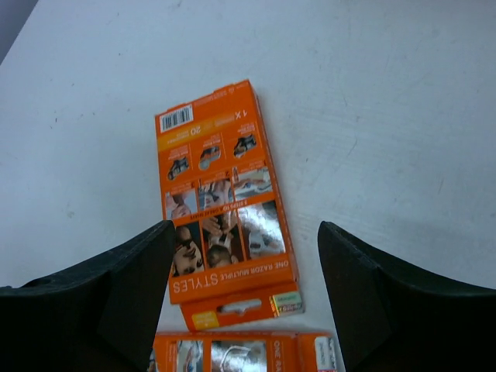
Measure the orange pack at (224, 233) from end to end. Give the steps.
Actual size ≈ 19.5 cm
Endpoints: (201, 97), (240, 322)
Size in pixels = √((240 - 201)² + (322 - 97)²) = 228 px
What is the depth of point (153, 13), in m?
0.379
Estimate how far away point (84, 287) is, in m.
0.070
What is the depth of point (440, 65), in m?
0.242
